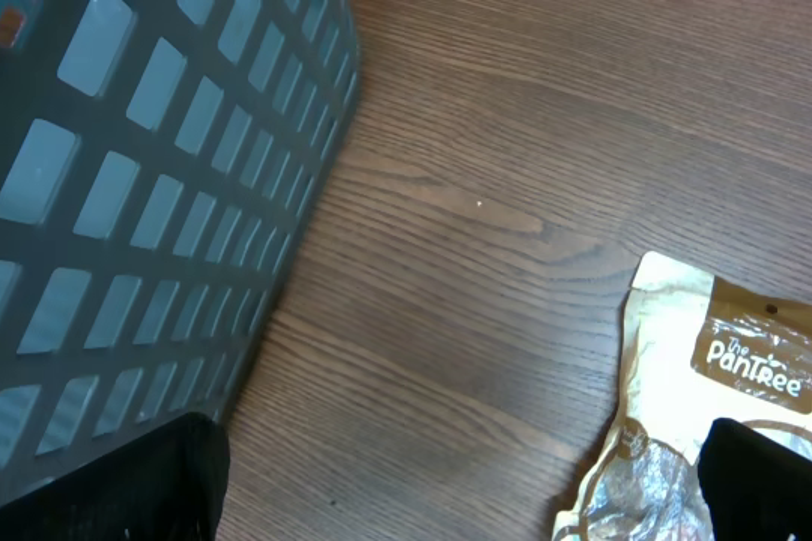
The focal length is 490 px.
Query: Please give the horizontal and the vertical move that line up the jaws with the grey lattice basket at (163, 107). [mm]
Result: left: 91 mm / up: 52 mm
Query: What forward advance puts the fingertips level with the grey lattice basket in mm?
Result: 88 mm
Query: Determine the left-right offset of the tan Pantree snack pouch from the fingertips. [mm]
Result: right: 164 mm
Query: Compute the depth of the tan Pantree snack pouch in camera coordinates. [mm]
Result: 275 mm
